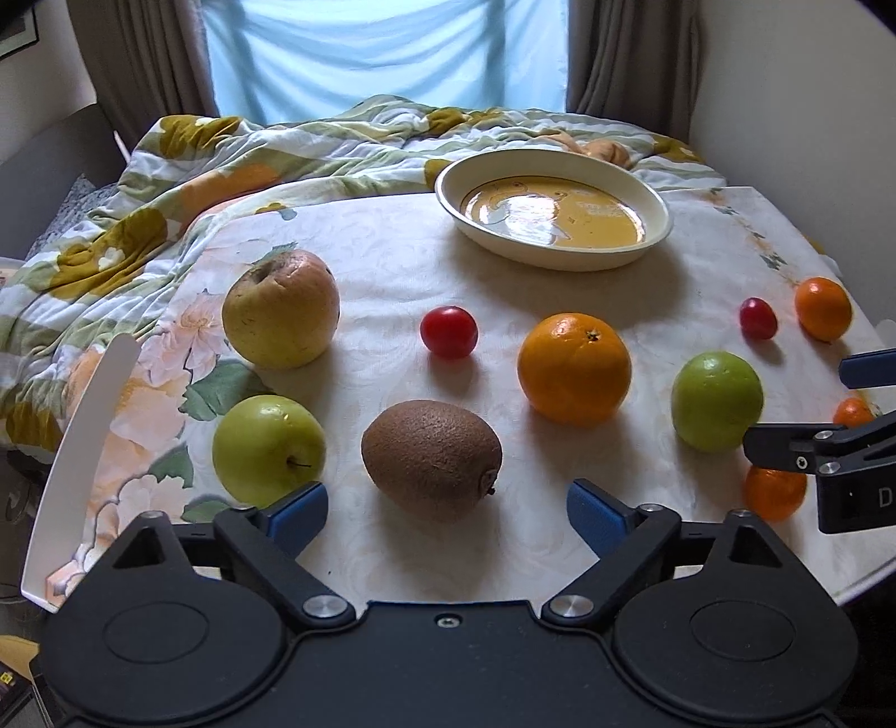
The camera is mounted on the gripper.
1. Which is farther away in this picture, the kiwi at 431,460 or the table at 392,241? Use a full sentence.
Looking at the kiwi at 431,460 and the table at 392,241, the one further back is the table.
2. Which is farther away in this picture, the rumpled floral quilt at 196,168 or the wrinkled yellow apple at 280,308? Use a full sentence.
Looking at the rumpled floral quilt at 196,168 and the wrinkled yellow apple at 280,308, the one further back is the rumpled floral quilt.
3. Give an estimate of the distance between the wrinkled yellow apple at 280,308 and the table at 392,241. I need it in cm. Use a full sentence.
Measured point to point, the wrinkled yellow apple at 280,308 and the table at 392,241 are 14.8 cm apart.
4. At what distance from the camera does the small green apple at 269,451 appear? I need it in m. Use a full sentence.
The z-distance from the camera to the small green apple at 269,451 is 0.162 m.
